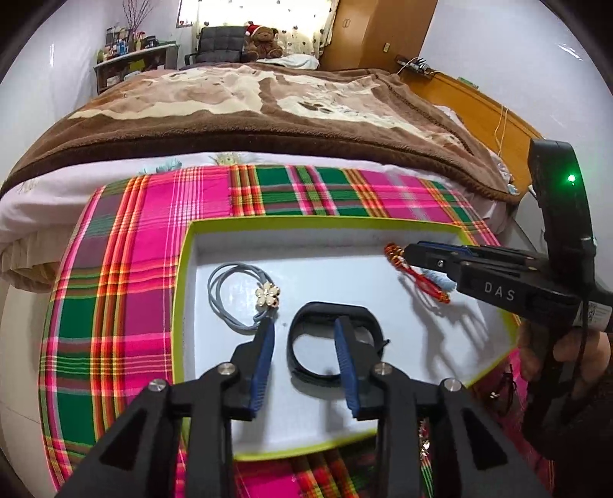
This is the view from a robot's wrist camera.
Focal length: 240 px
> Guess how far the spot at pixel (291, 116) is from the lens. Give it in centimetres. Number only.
50.6
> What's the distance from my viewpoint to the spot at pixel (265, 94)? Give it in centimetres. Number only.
72.3
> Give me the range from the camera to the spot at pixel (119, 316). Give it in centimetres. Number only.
12.9
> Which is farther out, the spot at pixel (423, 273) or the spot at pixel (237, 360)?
spot at pixel (423, 273)
